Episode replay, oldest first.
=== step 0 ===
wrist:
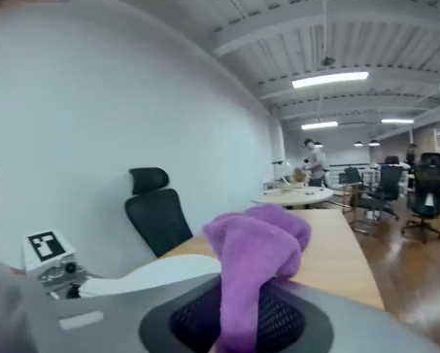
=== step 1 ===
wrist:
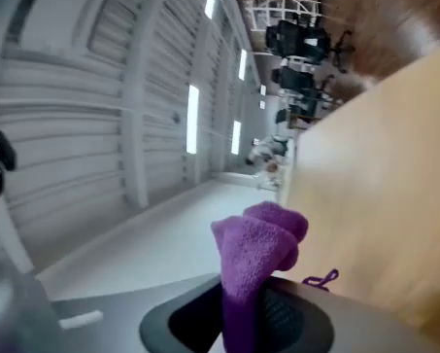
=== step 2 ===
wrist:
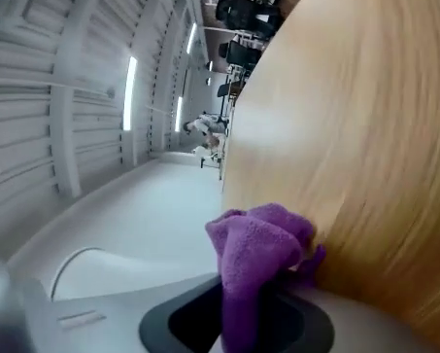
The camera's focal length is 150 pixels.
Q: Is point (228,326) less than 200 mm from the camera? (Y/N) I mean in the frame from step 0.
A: Y
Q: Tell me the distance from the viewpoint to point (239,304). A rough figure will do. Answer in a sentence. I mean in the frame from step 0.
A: It's roughly 64 mm from the lens.
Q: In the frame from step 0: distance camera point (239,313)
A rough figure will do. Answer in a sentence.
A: The camera is 63 mm from point (239,313).
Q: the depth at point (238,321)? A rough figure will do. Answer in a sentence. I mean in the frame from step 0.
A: Point (238,321) sits about 61 mm away.
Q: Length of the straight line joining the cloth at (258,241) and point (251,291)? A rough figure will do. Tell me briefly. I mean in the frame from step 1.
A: Close to 32 mm.
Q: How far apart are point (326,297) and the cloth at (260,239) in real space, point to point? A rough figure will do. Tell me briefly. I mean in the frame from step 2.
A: About 51 mm apart.
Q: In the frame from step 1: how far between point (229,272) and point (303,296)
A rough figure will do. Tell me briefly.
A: About 46 mm, straight-line.
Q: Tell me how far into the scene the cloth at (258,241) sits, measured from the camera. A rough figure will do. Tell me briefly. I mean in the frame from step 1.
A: 80 mm, roughly.
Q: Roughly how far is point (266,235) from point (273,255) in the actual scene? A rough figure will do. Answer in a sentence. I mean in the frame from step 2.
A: I get 13 mm.
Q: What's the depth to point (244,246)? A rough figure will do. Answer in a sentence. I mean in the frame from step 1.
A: Its depth is about 81 mm.
